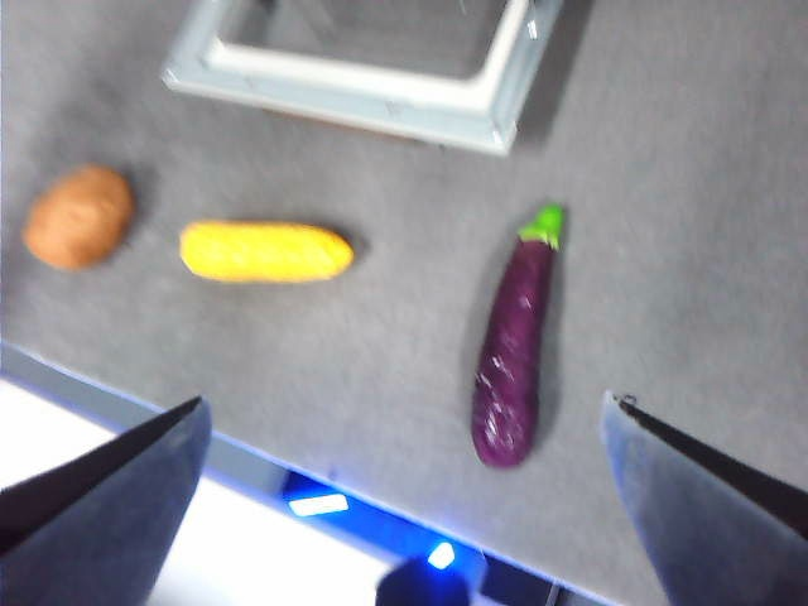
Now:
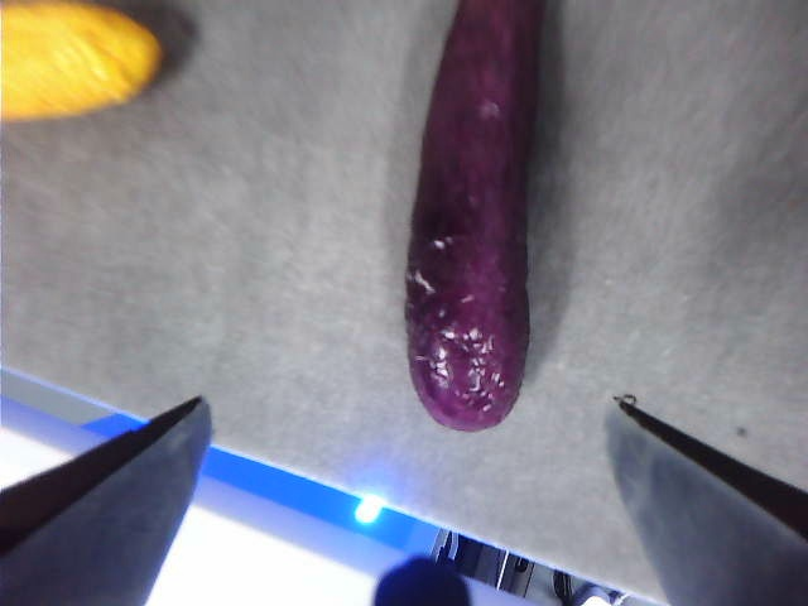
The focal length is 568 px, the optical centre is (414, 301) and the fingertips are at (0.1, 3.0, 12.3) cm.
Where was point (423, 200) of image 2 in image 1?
[487, 341]
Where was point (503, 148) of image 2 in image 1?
[529, 319]
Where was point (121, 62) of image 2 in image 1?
[336, 260]
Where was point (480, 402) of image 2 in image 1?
[511, 449]
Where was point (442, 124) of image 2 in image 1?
[501, 306]
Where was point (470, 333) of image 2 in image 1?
[508, 409]
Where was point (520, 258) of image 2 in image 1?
[535, 377]
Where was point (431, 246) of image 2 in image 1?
[489, 360]
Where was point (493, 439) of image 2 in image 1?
[513, 487]
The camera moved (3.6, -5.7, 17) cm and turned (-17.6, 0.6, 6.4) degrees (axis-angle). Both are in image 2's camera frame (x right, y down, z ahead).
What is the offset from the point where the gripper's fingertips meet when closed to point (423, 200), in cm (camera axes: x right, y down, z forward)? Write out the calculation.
Match in image 1: (487, 341)
Lens distortion: small
Corrected for the turn = (487, 341) rotated by (17.6, -0.6, -6.4) degrees = (477, 156)
Disparity in x = 477 - 423 = 54 px
Pixels from centre = 477 - 414 = 63 px
Depth = (focal length · move right - pixels from centre · move ahead) / disparity = (568 · 3.6 - 63 · 17) / 54 = (2044.8 - 1071) / 54 = 973.8 / 54 = 18.0 cm
Right of the camera = (x - centre x) · depth / focal length = (423 - 414) · 18.0 / 568 = 0.3 cm
Down from the camera = (y - centre y) · depth / focal length = (200 - 301) · 18.0 / 568 = -3.2 cm
Offset = (right, down, depth) - fingertips = (0.3, -3.2, 18.0) - (0.1, 3.0, 12.3) = (0.2, -6.2, 5.7) cm
Would the fingertips close on that exact spot? no
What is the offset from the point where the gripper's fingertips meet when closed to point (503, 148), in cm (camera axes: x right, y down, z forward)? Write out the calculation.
Match in image 1: (529, 319)
Lens distortion: small, but the parallax is too slight for a reliable depth
Depth by eye ≈ 16.5 cm
Right of the camera = (x - centre x) · depth / focal length = (503 - 414) · 16.5 / 568 = 2.6 cm
Down from the camera = (y - centre y) · depth / focal length = (148 - 301) · 16.5 / 568 = -4.4 cm
Offset = (right, down, depth) - fingertips = (2.6, -4.4, 16.5) - (0.1, 3.0, 12.3) = (2.5, -7.4, 4.2) cm
Would the fingertips close on that exact spot? no
